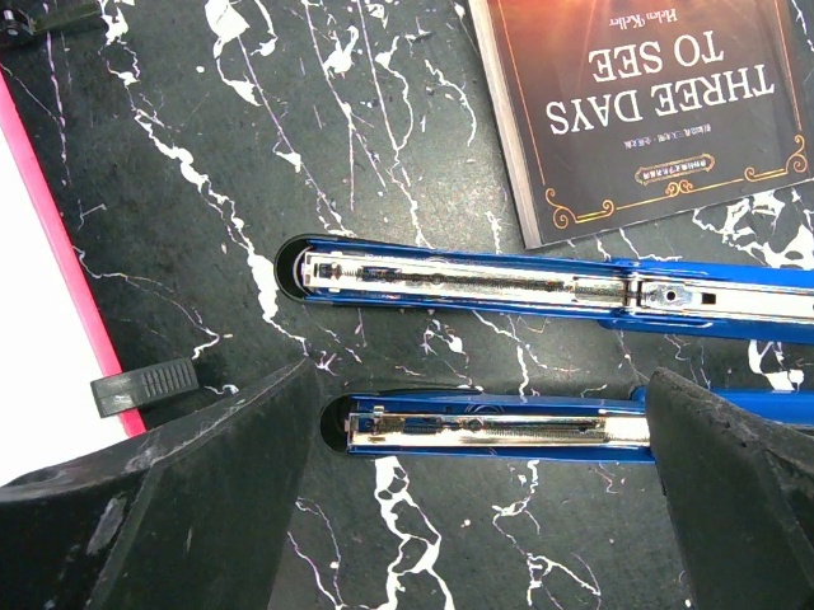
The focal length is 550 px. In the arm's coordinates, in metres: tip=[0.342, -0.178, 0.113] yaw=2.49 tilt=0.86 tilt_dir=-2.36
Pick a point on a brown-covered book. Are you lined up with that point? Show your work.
Brown-covered book: at (645, 89)
Spot straight below the gripper: (447, 344)
Gap right in the image ≈ 0.085 m
Gap up in the image ≈ 0.111 m
Image right, in the arm's axes = (cos(yaw), sin(yaw)) = (cos(2.49), sin(2.49)) = (-0.795, 0.606)
Image up, in the arm's axes = (-sin(yaw), cos(yaw)) = (-0.606, -0.795)
Move = gap right × image right + gap up × image up = 0.085 × (-0.795, 0.606) + 0.111 × (-0.606, -0.795) = (-0.135, -0.037) m
Target = tip + move = (0.342, -0.178) + (-0.135, -0.037) = (0.207, -0.215) m
Length of the move = √((-0.135)² + (-0.037)²) = 0.140 m
Lined up (within 0.02 m)? 0.140 ≥ 0.02, so no
